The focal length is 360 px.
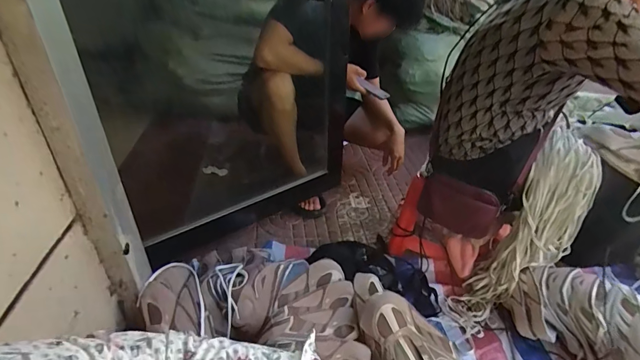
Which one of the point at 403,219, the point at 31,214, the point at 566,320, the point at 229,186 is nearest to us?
the point at 31,214

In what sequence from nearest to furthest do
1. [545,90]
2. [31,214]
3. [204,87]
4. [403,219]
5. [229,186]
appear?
[31,214]
[545,90]
[403,219]
[229,186]
[204,87]

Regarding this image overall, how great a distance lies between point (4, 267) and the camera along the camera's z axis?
470mm

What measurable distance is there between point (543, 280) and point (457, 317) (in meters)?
0.24

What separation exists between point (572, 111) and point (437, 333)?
714mm

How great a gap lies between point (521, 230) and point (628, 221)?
0.24m

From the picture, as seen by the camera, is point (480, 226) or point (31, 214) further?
point (480, 226)

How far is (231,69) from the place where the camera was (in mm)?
1946

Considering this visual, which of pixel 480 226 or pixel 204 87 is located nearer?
pixel 480 226

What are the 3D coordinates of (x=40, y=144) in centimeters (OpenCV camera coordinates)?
(-42.7, -5.5, 55.4)

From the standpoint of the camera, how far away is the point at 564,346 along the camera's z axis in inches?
36.54

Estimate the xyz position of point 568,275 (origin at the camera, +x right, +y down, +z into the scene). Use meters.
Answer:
(0.644, 0.247, 0.939)

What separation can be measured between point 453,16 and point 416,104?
0.54m

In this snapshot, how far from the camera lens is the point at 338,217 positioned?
138.0cm

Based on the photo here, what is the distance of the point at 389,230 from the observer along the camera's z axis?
1324 millimetres

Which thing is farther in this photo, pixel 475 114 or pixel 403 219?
pixel 403 219

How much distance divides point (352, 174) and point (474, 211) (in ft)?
2.53

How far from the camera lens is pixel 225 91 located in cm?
196.2

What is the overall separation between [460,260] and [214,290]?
0.67 m

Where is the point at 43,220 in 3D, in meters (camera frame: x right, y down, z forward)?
(-0.420, 0.061, 0.551)

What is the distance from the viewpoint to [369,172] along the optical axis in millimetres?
1722

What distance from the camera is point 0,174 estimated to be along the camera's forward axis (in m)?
0.47

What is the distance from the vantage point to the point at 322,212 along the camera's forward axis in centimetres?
138.5
